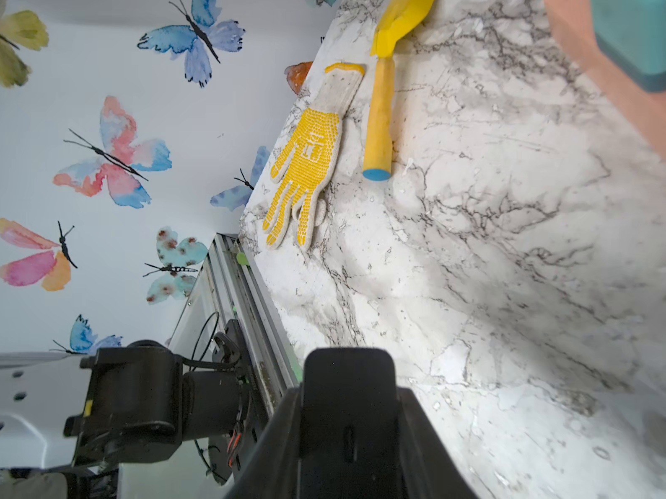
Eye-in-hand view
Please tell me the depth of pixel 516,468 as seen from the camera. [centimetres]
14.2 centimetres from the camera.
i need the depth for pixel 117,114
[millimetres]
That's 415 millimetres.
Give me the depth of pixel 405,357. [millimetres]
I'd say 203 millimetres.
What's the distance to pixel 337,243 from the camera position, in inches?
The camera is 11.3 inches from pixel 337,243.
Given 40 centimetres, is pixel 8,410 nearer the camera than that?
yes
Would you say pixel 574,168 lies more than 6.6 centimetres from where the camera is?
yes
